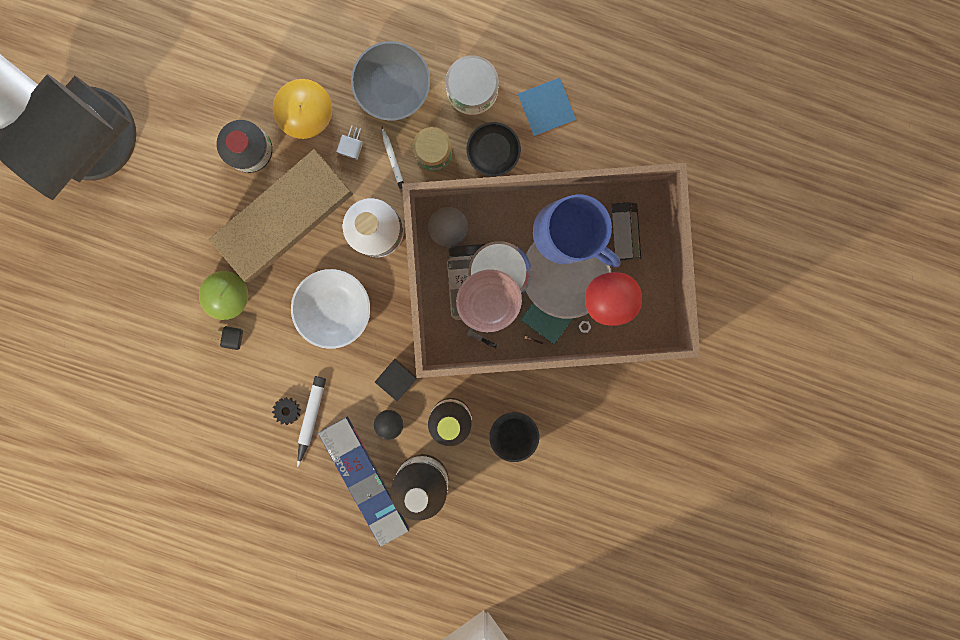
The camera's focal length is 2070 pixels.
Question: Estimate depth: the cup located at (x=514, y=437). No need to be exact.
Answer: ~10ft.

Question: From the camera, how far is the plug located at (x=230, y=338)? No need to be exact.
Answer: ~10ft.

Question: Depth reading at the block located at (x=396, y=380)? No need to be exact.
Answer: ~10ft.

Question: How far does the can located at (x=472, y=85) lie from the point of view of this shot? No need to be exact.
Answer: ~9ft.

